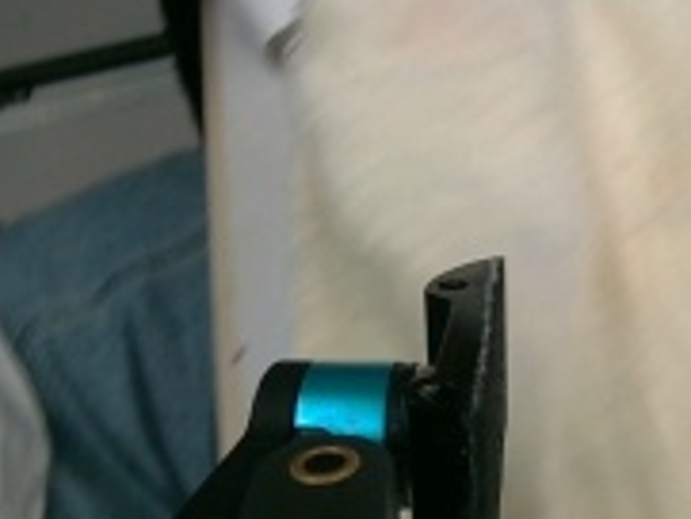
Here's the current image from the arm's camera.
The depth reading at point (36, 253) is 39.9 centimeters.
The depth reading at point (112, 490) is 33.0 centimeters.
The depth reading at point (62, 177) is 147.2 centimeters.
